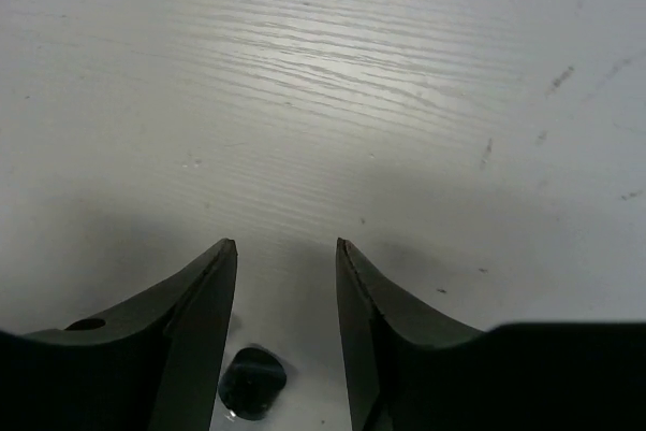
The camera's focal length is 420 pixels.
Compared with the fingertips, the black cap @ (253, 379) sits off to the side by 1.8 cm to the left.
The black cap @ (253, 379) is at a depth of 20.4 cm.
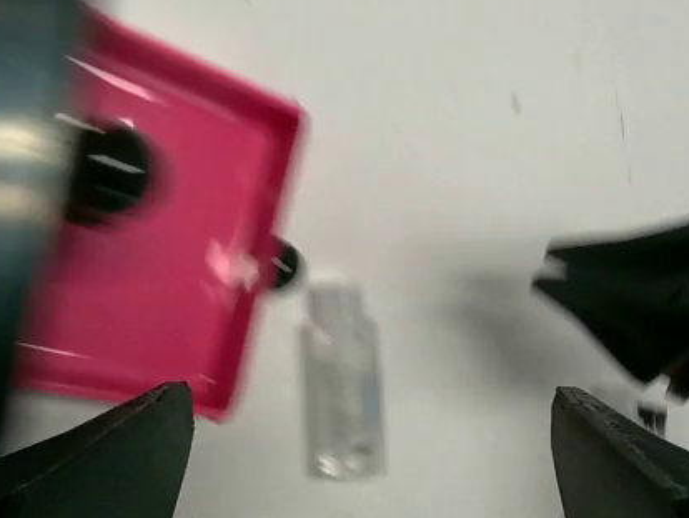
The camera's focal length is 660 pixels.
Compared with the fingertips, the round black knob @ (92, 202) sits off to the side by 11.3 cm to the left.
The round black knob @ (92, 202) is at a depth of 25.4 cm.
